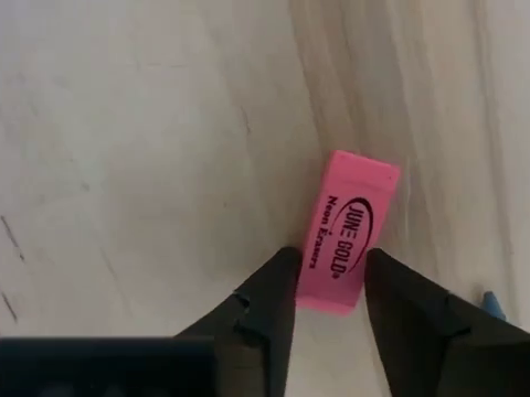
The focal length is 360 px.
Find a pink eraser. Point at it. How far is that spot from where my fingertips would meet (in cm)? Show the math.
Where the fingertips would meet: pixel (334, 262), depth: about 10.9 cm
Pink eraser: pixel (347, 248), depth: about 8.8 cm
Forward = object depth - fingertip depth = 8.8 - 10.9 = -2.1 cm
Right of the fingertips: about 0.1 cm
Down from the fingertips: about -0.7 cm
Total distance = sqrt(forward^2 + right^2 + down^2) = sqrt((-2.1)^2 + 0.1^2 + (-0.7)^2) = 2.2 cm
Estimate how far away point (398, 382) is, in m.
0.08
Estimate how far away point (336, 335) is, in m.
0.10
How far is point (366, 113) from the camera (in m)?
0.09
